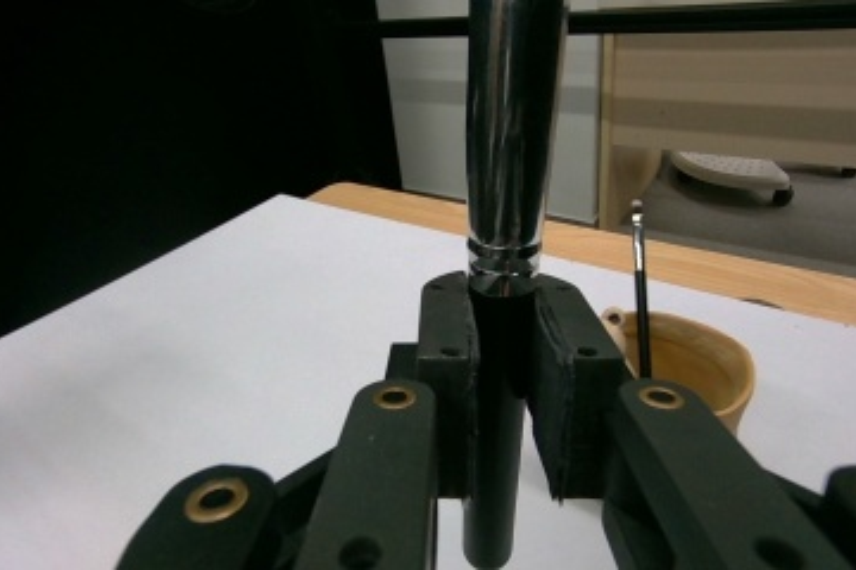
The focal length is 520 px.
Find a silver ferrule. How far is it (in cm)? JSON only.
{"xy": [505, 53], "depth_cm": 6.2}
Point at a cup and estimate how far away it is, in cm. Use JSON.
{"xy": [702, 359], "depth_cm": 25.8}
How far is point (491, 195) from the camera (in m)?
0.072
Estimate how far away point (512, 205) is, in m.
0.072
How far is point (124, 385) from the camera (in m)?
0.386
